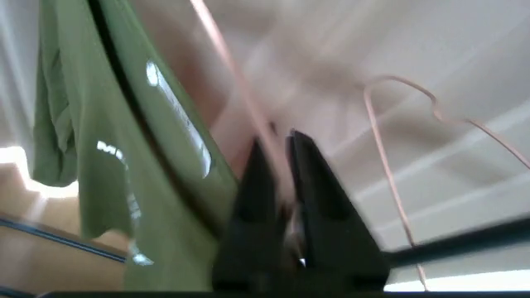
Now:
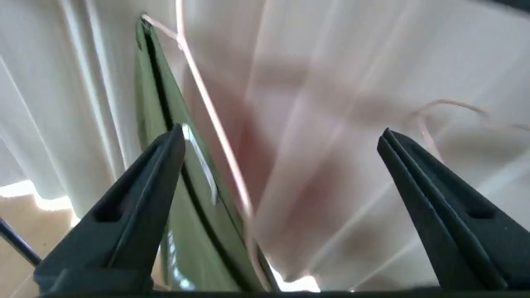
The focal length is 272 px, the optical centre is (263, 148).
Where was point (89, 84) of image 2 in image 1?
out of view
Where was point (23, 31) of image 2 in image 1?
out of view
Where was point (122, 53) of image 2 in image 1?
out of view
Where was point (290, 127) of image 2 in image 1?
[241, 79]
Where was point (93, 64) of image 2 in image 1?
out of view
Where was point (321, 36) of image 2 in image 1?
out of view
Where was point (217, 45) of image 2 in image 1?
out of view
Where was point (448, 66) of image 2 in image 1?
[413, 46]
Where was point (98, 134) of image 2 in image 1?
out of view
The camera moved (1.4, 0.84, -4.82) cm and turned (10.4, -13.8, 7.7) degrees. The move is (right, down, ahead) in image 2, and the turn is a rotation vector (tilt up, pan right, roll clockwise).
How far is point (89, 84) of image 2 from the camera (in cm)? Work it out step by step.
Match in image 1: out of view, so can't triangulate
Estimated depth ≈ 51.9 cm
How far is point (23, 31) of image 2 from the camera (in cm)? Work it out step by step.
Match in image 1: out of view, so can't triangulate
Estimated depth ≈ 42.0 cm
